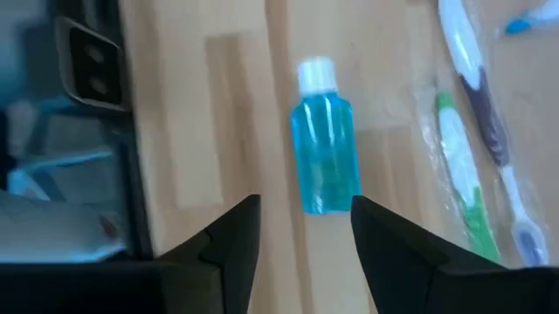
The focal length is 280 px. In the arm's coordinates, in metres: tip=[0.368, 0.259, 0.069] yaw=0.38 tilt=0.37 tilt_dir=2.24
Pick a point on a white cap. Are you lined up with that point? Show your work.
White cap: at (315, 69)
Spot straight below the gripper: (308, 189)
Gap right in the image ≈ 0.005 m
Gap up in the image ≈ 0.069 m
Image right, in the arm's axes = (cos(yaw), sin(yaw)) = (cos(0.38), sin(0.38)) = (0.929, 0.371)
Image up, in the arm's axes = (-sin(yaw), cos(yaw)) = (-0.371, 0.929)
Move = gap right × image right + gap up × image up = 0.005 × (0.929, 0.371) + 0.069 × (-0.371, 0.929) = (-0.021, 0.066) m
Target = tip + move = (0.368, 0.259) + (-0.021, 0.066) = (0.347, 0.325) m
Distance to move = √((-0.021)² + 0.066²) = 0.069 m
Lined up (within 0.02 m)? 0.069 ≥ 0.02, so no
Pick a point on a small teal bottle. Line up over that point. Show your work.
Small teal bottle: at (325, 145)
Spot straight below the gripper: (308, 189)
Gap right in the image ≈ 0.010 m
Gap up in the image ≈ 0.026 m
Image right, in the arm's axes = (cos(yaw), sin(yaw)) = (cos(0.38), sin(0.38)) = (0.929, 0.371)
Image up, in the arm's axes = (-sin(yaw), cos(yaw)) = (-0.371, 0.929)
Move = gap right × image right + gap up × image up = 0.010 × (0.929, 0.371) + 0.026 × (-0.371, 0.929) = (0.000, 0.028) m
Target = tip + move = (0.368, 0.259) + (0.000, 0.028) = (0.368, 0.287) m
Distance to move = √(0.000² + 0.028²) = 0.028 m
Lined up to begin with (within 0.02 m)? 0.028 ≥ 0.02, so no
